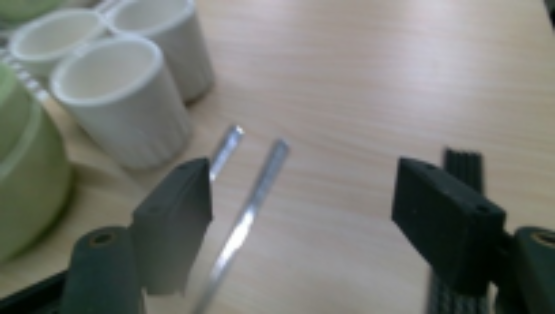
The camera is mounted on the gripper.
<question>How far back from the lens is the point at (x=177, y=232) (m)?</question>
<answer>0.071</answer>
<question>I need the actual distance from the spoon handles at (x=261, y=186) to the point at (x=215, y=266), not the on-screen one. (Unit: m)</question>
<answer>0.058</answer>
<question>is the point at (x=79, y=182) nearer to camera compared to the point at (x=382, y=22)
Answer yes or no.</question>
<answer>Yes.</answer>
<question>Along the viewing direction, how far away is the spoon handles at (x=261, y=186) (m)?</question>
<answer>0.193</answer>
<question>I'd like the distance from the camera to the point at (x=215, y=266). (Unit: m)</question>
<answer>0.165</answer>
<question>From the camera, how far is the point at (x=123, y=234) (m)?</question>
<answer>0.063</answer>
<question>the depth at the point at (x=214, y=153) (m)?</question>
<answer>0.213</answer>
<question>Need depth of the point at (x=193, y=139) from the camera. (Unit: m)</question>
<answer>0.222</answer>
